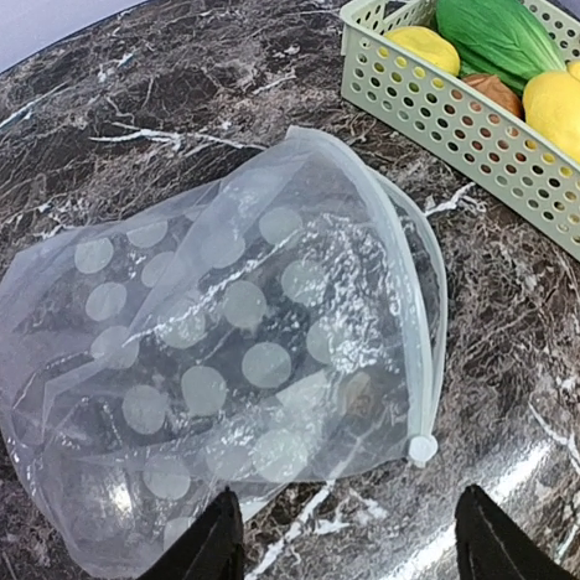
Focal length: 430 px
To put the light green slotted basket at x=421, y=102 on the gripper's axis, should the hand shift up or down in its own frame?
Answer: Up
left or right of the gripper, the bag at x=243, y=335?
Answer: Left
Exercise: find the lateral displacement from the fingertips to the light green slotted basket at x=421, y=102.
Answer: Right: 54 millimeters
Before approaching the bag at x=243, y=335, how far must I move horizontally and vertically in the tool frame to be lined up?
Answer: Left: 61 millimeters and down: 41 millimeters
